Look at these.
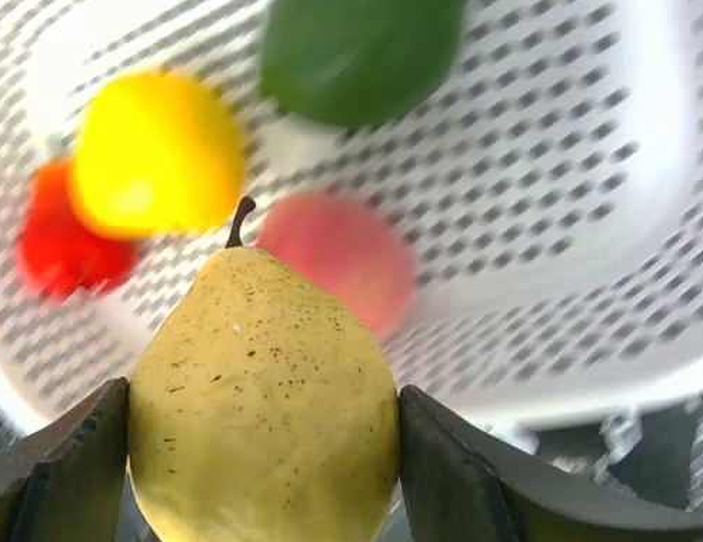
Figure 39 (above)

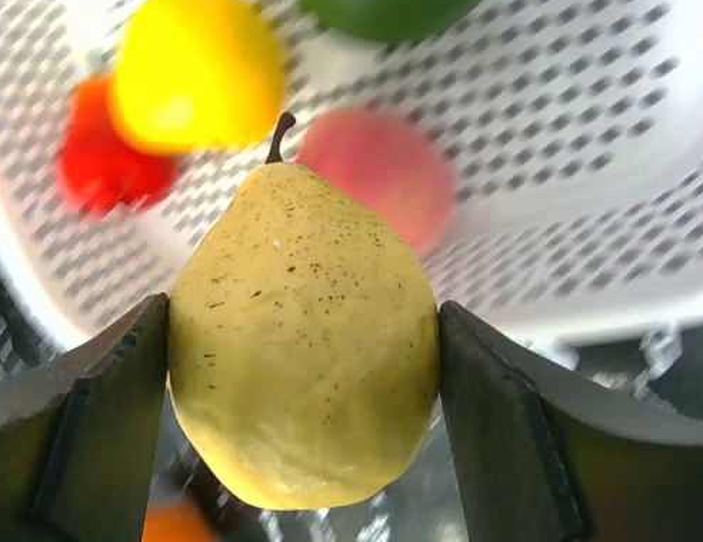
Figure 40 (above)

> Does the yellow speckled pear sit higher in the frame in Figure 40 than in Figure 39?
yes
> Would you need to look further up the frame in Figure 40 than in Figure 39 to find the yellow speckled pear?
yes
